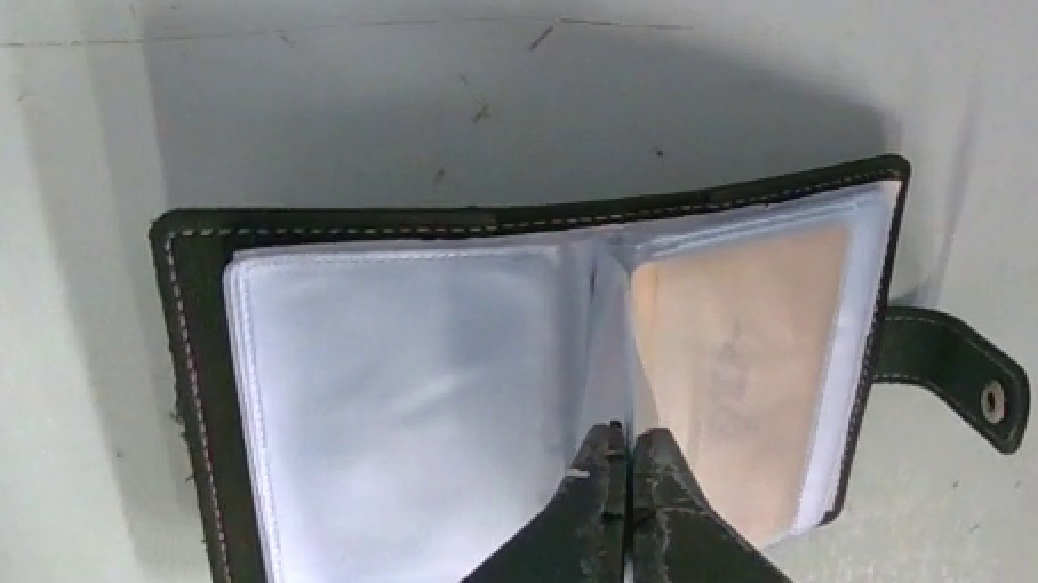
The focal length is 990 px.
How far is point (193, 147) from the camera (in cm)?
18.5
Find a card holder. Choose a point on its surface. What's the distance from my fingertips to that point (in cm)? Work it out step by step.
Where the fingertips would meet: at (634, 457), depth ≈ 14.9 cm
Card holder: at (412, 346), depth ≈ 18.7 cm
Forward = object depth − fingertip depth = 18.7 − 14.9 = 3.8 cm
Right of the fingertips ≈ -4.3 cm
Down from the fingertips ≈ -1.6 cm
Straight-line distance = √(forward² + right² + down²) = √(3.8² + (-4.3)² + (-1.6)²) = 6.0 cm
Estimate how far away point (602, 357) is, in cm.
19.7
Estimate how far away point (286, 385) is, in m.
0.18
